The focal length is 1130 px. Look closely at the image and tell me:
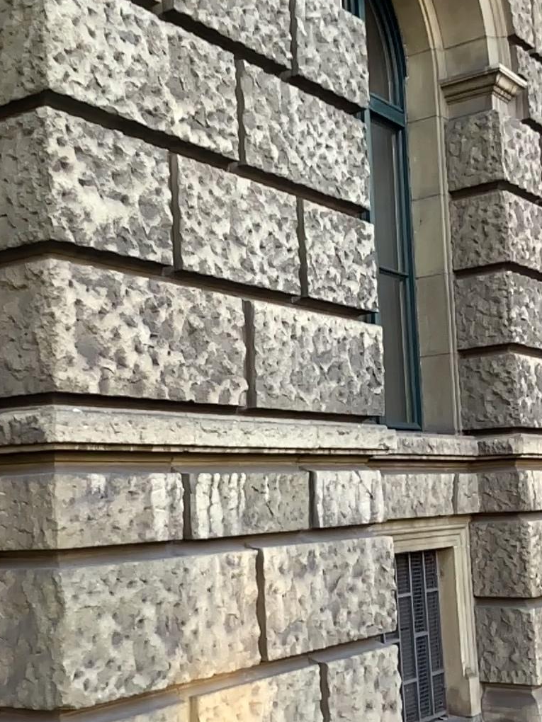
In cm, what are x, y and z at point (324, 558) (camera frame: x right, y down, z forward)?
(23, 87, 492)

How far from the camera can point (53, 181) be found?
380 centimetres

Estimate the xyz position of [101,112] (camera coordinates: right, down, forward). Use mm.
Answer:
(-603, -882, 4010)

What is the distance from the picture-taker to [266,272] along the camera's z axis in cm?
473

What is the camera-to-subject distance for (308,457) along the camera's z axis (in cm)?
488

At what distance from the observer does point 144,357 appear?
4.06 meters

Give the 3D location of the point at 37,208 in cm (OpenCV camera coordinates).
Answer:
(-78, -51, 376)

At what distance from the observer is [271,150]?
192 inches

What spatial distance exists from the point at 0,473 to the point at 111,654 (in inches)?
28.2

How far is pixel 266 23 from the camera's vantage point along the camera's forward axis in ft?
16.2

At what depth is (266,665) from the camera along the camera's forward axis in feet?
14.6

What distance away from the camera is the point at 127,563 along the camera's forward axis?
3902 mm

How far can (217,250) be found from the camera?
14.7 feet
